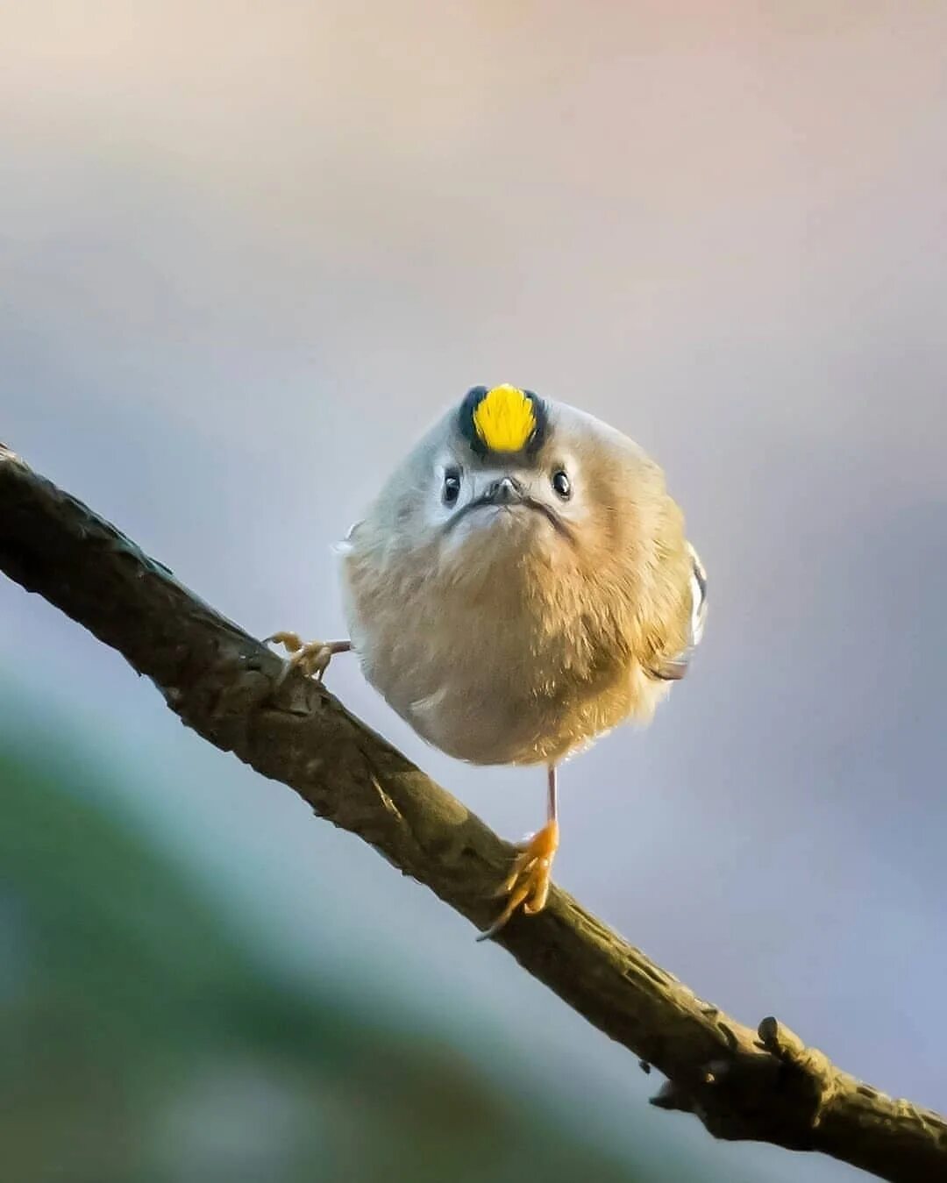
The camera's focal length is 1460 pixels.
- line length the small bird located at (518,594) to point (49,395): 10.1 centimetres
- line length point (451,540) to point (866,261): 11.2 centimetres
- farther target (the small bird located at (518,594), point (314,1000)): point (314,1000)
